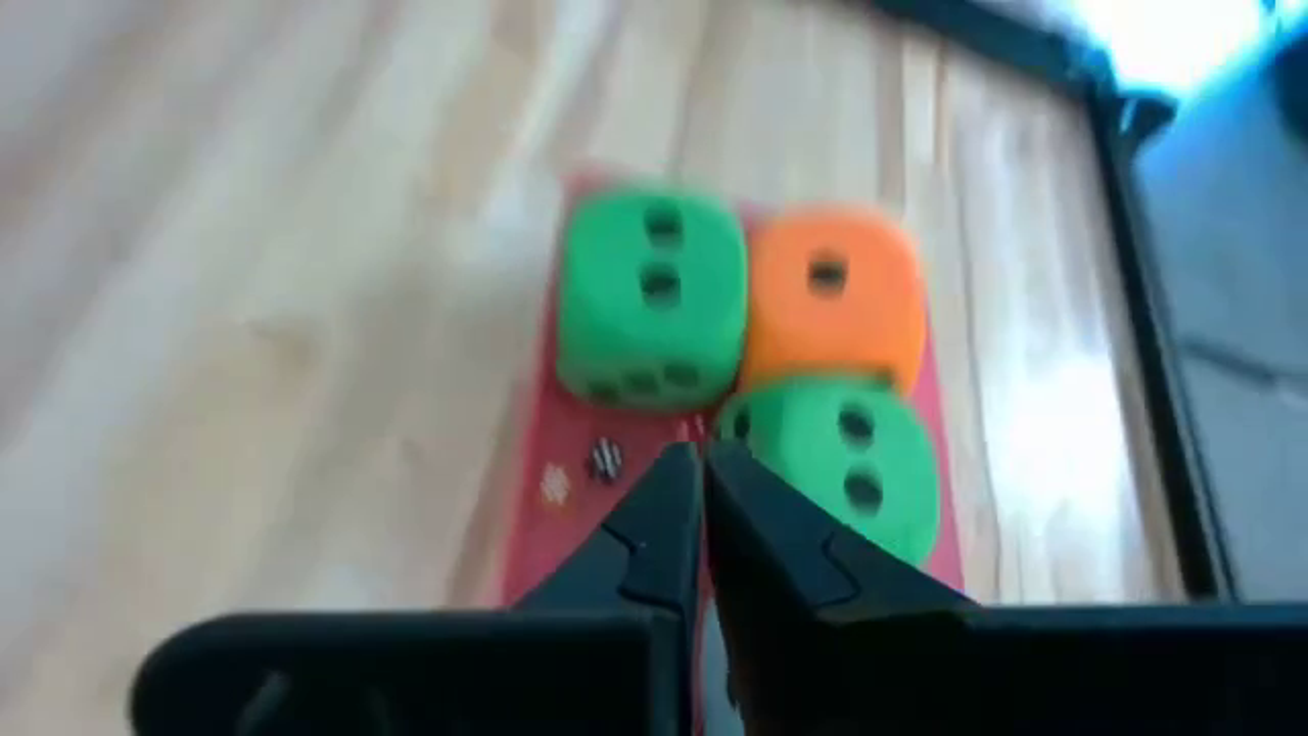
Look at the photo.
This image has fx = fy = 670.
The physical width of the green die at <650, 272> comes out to 0.074 meters.
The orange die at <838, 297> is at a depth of 0.272 meters.
